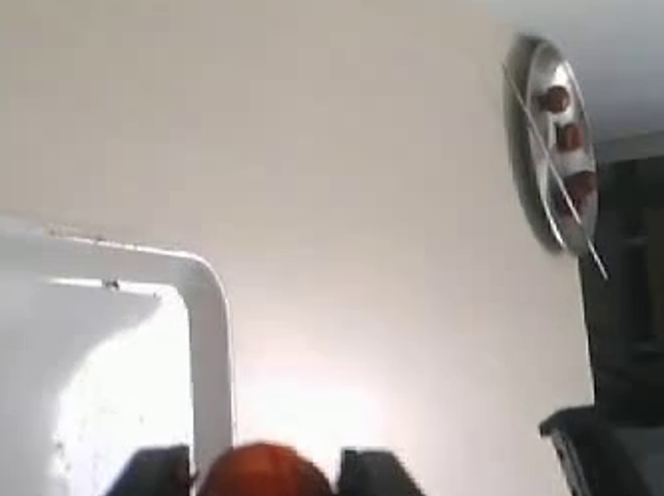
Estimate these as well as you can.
Judging by eye, point (x=501, y=186) is 82 centimetres from the camera.
From the lens, point (x=264, y=477) is about 11 centimetres away.
The scene depth at point (x=24, y=130) is 36 centimetres.
Point (x=663, y=194) lies at roughly 248 centimetres from the camera.
The distance from the camera to point (x=256, y=493) comes out to 11 centimetres.
The camera sees point (x=337, y=355) at a depth of 54 centimetres.
Measured point to point, point (x=501, y=186) and point (x=337, y=355) are 32 centimetres apart.
The camera is separated from point (x=182, y=50) by 45 centimetres.
